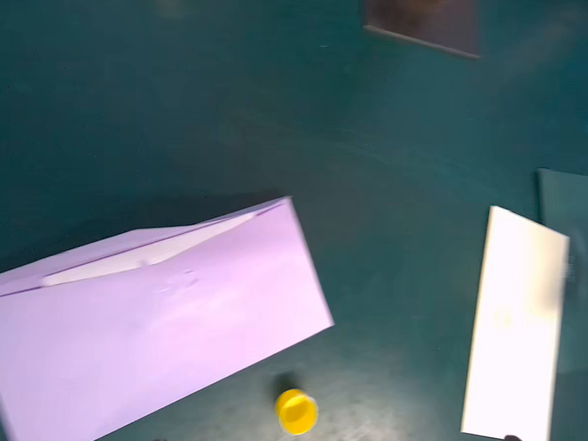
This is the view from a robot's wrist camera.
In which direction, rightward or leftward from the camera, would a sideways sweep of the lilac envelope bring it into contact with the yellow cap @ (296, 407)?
rightward
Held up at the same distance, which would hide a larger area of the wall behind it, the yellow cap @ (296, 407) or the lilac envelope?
the lilac envelope
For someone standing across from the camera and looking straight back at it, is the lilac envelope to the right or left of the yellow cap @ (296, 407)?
right
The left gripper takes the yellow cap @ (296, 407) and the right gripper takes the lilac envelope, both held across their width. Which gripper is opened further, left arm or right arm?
right arm
